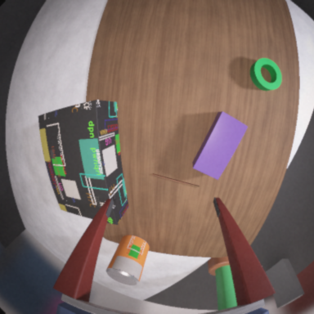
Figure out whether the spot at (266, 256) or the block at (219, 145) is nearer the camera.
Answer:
the block at (219, 145)
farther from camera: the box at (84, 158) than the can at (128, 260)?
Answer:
no
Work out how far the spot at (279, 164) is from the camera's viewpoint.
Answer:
0.192 meters
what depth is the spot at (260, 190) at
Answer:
0.214 meters
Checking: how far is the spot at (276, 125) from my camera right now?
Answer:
0.175 meters
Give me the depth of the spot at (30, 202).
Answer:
0.410 meters
